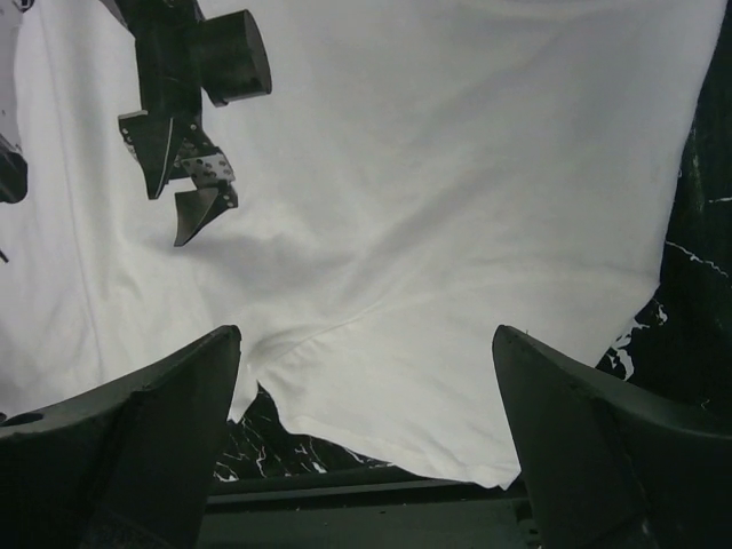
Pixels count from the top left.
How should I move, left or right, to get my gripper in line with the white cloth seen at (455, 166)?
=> right
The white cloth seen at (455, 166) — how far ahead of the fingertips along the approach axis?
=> 3.8 inches
